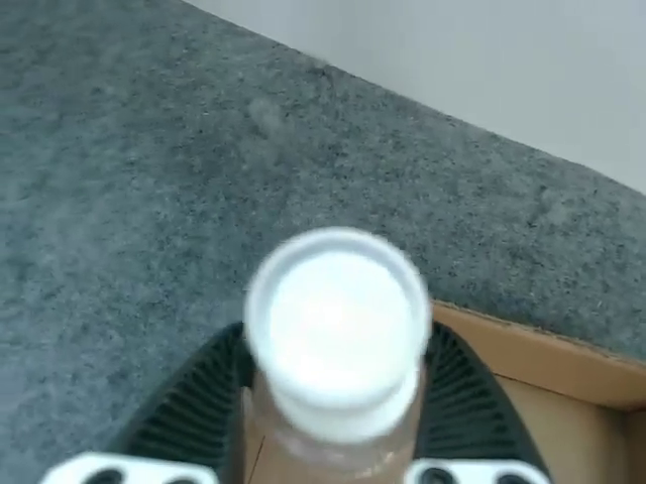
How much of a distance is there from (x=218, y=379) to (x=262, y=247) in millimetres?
126

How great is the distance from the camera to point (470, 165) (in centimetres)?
24.9

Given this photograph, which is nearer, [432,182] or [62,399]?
[62,399]

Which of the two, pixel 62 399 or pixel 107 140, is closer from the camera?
pixel 62 399

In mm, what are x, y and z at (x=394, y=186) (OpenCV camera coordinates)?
(32, -30, 240)

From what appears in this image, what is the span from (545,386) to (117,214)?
0.682 ft

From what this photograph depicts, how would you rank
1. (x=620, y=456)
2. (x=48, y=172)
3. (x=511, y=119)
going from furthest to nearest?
1. (x=511, y=119)
2. (x=48, y=172)
3. (x=620, y=456)

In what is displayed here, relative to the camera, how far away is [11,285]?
202mm

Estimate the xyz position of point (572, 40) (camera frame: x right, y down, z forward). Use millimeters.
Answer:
(106, -90, 203)

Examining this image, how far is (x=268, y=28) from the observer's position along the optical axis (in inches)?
11.15

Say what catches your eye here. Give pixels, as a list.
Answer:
- clear bottle (338,334)

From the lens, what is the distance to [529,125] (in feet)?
0.814

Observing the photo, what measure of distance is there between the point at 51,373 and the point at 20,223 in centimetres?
7.7

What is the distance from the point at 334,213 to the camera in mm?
229

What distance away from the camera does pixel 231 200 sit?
22.9 cm

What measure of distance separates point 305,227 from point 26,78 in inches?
7.35

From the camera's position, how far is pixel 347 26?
0.256 meters

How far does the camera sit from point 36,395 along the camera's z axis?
0.594 ft
